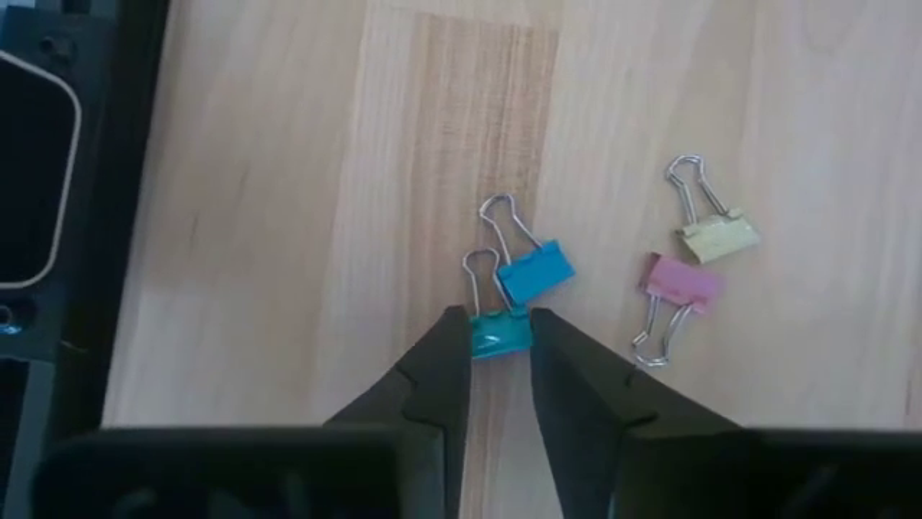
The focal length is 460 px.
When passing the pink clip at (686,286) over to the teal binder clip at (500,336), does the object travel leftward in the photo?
yes
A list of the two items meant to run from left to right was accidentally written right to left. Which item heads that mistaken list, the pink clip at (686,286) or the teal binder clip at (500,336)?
the pink clip
